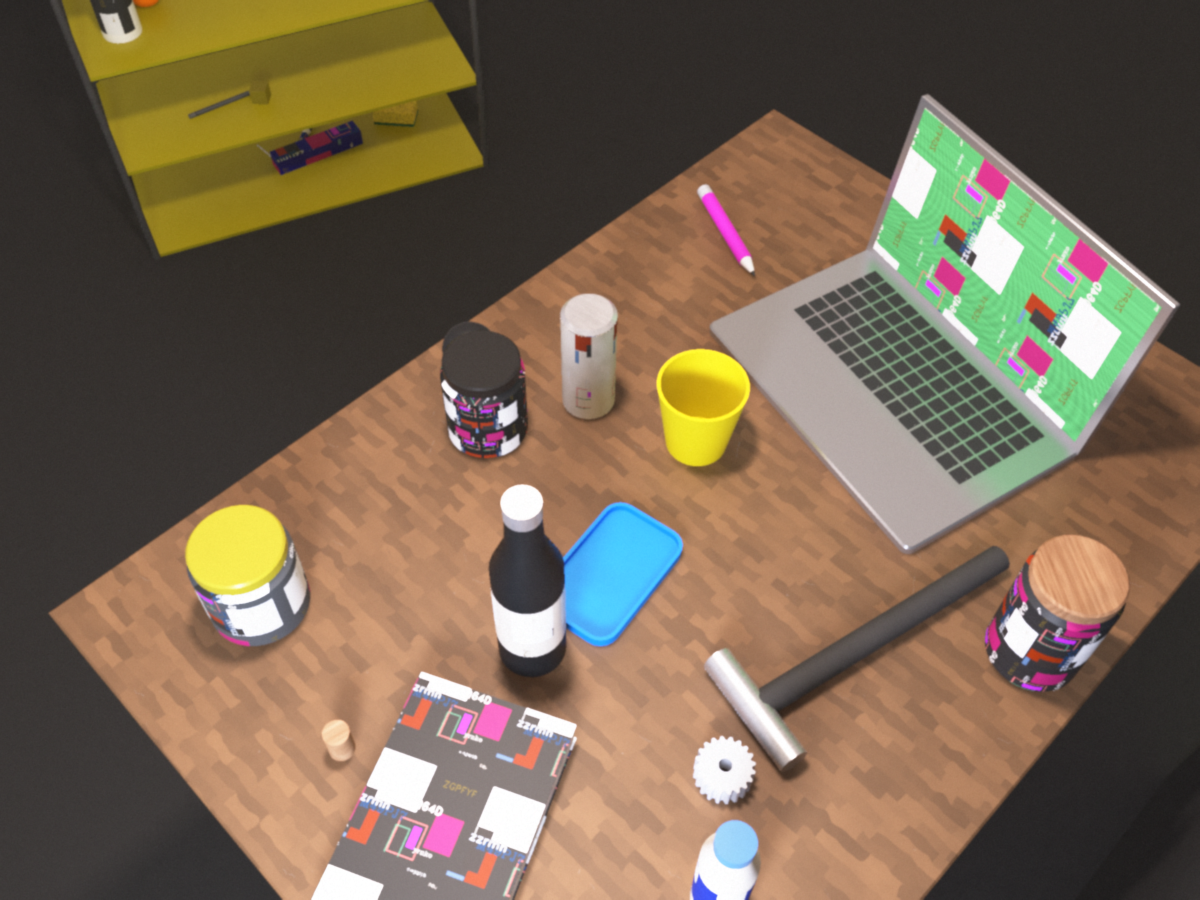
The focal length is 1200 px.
range to the point at 1119,348 (centimeters):
108.8
nearest to cam (the tray located at 616,571|the point at 373,296):
tray located at 616,571
the can located at 588,355 range from camera (centimeters):
112.4
lens-to-point at 752,737 distance (centimeters):
101.4
the jar located at 1057,612 vs the point at 1063,190 closest:
jar located at 1057,612
the point at 1095,701 to the point at 1083,629 depth separation (centimeters):
84.8
Euclidean distance the jar located at 1057,612 to the can located at 588,355 (centimeters):
46.5
the bottle located at 528,588 vs the point at 958,235 farther:
point at 958,235
